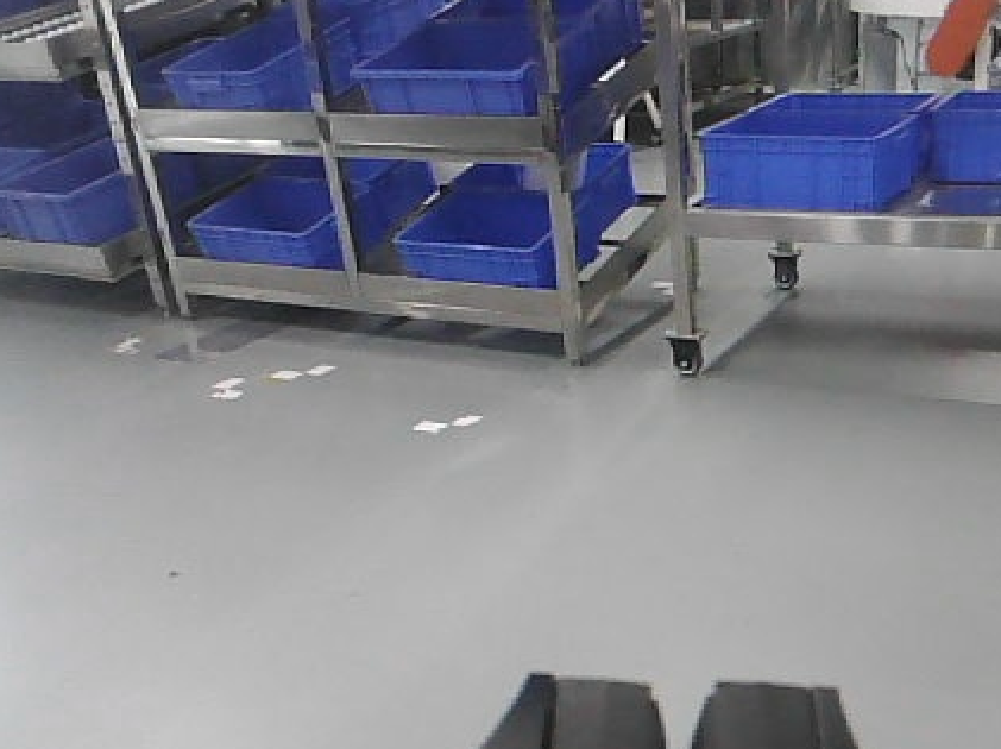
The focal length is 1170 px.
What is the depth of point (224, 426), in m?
2.538
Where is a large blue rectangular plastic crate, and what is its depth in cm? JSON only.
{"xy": [807, 150], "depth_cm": 244.7}
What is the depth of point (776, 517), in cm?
203.9
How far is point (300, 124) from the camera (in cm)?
278.7
